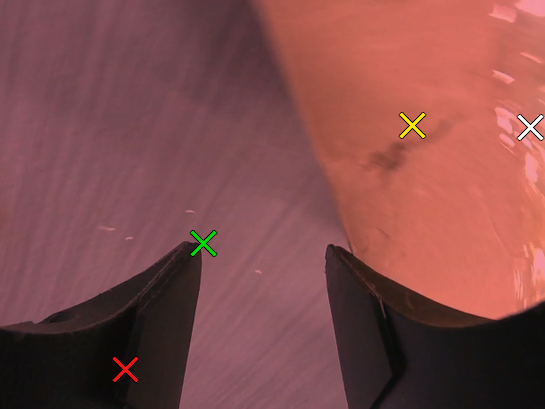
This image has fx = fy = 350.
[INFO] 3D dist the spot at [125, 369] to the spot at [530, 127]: 24 cm
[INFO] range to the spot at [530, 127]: 21 cm
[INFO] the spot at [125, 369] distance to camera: 7 cm
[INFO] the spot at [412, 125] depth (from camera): 21 cm
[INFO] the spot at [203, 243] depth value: 26 cm
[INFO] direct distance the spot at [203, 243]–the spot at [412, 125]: 17 cm
